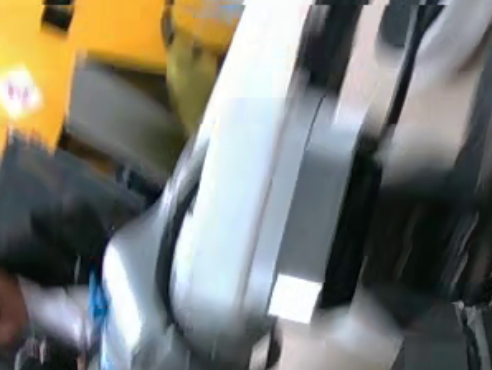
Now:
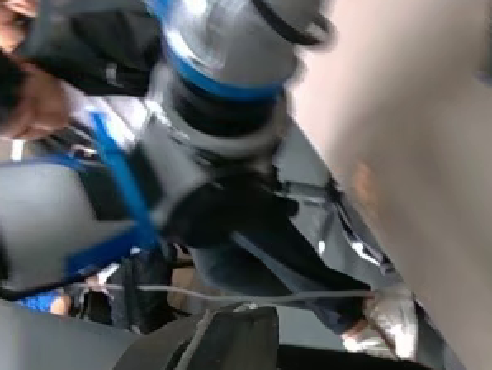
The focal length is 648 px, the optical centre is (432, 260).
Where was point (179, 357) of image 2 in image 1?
on the gripper
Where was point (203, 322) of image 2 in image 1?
on the gripper
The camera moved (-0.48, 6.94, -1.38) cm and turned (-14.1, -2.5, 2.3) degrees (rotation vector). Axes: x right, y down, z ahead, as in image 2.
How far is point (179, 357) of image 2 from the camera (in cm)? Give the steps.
Match in image 1: it moves with the camera, so can't triangulate
Depth ≈ 7.3 cm
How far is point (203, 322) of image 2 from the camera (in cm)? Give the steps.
Match in image 1: it moves with the camera, so can't triangulate
Depth ≈ 8.1 cm
